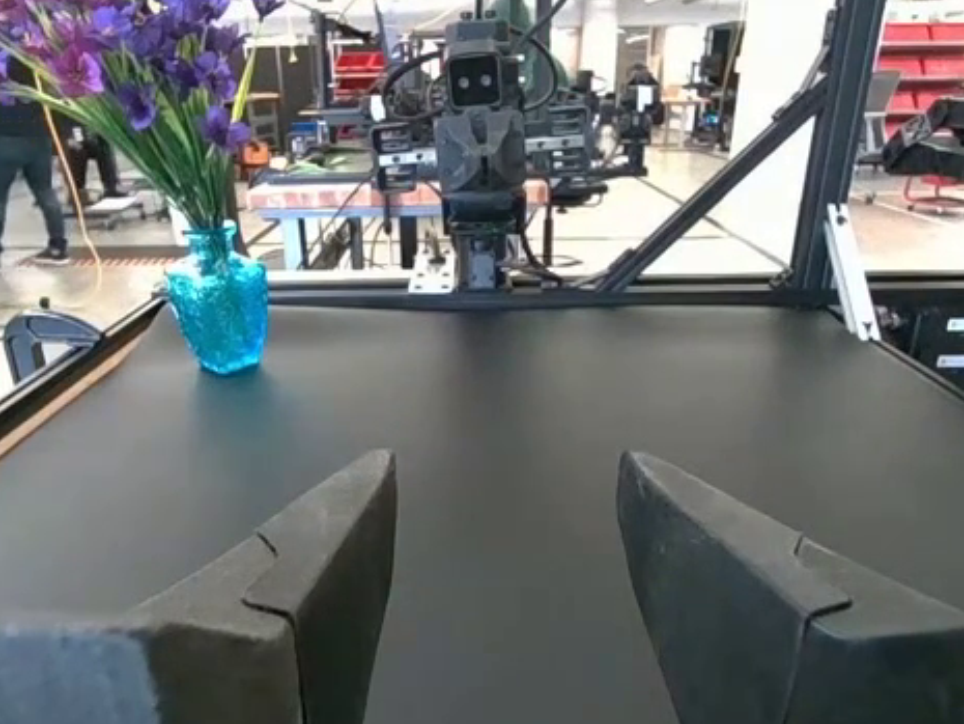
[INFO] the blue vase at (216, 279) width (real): 3.2 in
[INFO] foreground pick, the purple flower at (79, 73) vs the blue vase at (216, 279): the purple flower
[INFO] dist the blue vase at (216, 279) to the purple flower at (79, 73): 7.5 in
